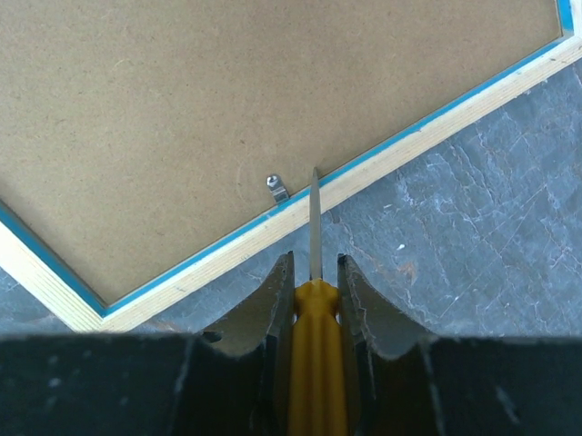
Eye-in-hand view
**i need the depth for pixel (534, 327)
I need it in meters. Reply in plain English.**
The distance from the camera to pixel (534, 327) is 0.326 m.

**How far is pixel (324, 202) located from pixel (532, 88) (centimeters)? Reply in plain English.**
Pixel (532, 88) lies at a distance from pixel (324, 202) of about 15.9 cm.

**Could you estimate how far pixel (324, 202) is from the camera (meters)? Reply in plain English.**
Looking through the camera, pixel (324, 202) is about 0.215 m away.

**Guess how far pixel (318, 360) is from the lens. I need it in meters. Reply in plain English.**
Measured from the camera, pixel (318, 360) is 0.097 m away.

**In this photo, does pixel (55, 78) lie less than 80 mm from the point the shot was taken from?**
No

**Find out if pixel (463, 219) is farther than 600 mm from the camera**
No

